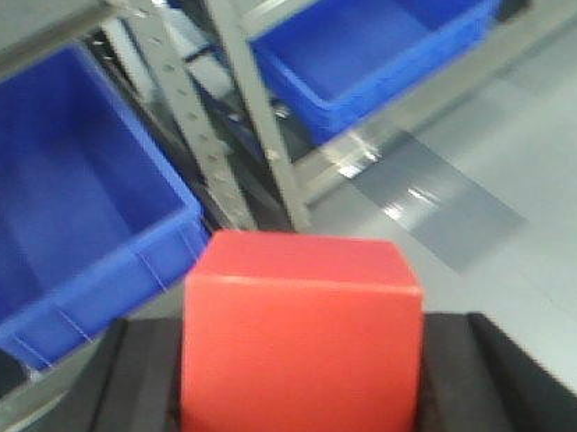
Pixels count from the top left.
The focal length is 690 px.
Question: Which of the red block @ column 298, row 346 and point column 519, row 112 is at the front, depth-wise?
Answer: the red block @ column 298, row 346

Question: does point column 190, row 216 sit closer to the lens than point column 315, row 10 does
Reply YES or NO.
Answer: YES

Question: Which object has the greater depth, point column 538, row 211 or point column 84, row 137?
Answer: point column 84, row 137

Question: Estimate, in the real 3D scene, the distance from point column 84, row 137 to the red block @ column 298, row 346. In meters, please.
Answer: 1.388 meters

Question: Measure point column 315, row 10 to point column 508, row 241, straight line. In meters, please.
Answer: 0.824 meters

